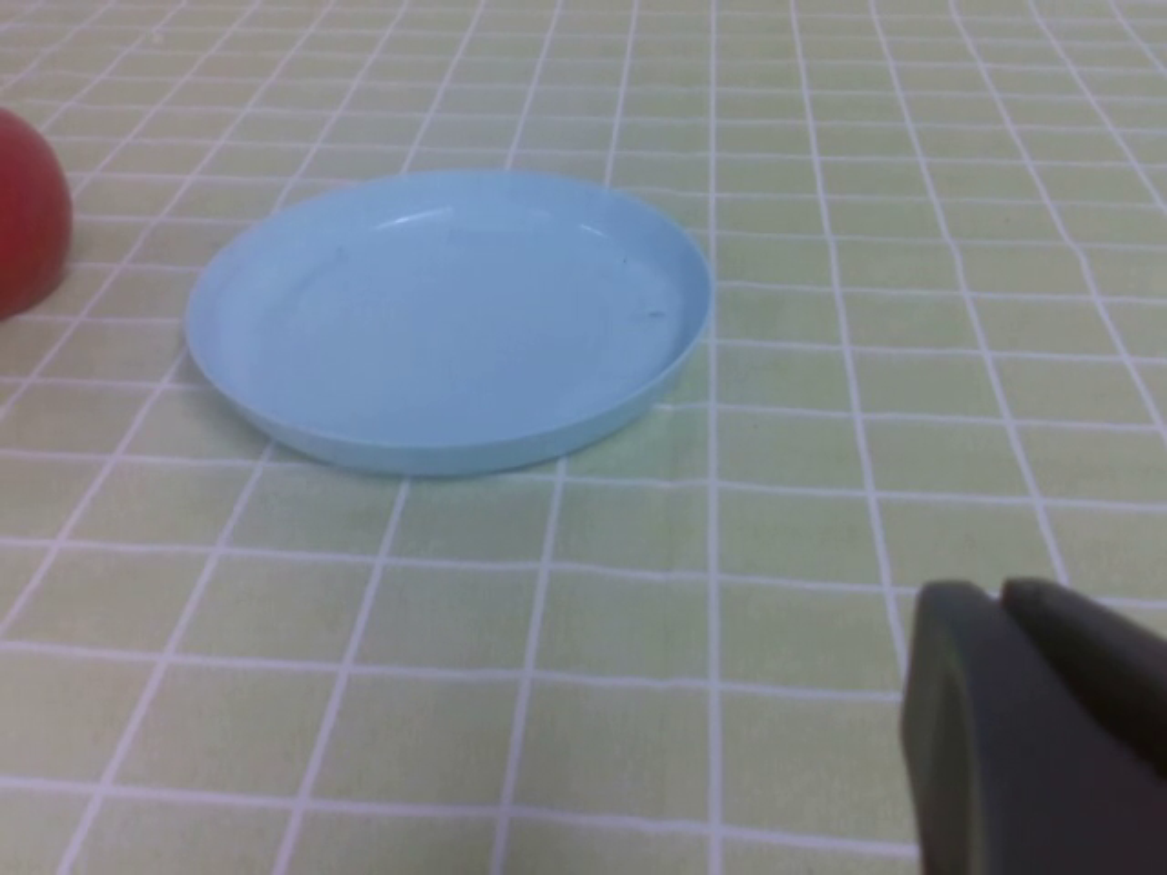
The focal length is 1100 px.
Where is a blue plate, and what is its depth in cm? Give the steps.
Location: (445, 319)
Edge pixels: (187, 337), (708, 311)
Apparent size = √((708 − 187)² + (337 − 311)²) = 522 px
Actual size ≈ 18.9 cm
Distance = focal length × actual size / apparent size = 1100 × 18.9 / 522 = 39.8 cm
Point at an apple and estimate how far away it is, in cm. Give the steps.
Location: (30, 208)
Edge pixels: (36, 132), (36, 305)
Apparent size = 305 − 132 = 173 px
Actual size ≈ 6.8 cm
Distance = focal length × actual size / apparent size = 1100 × 6.8 / 173 = 43.2 cm
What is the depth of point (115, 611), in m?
0.317
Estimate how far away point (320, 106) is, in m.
0.601
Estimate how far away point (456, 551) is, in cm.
33.4
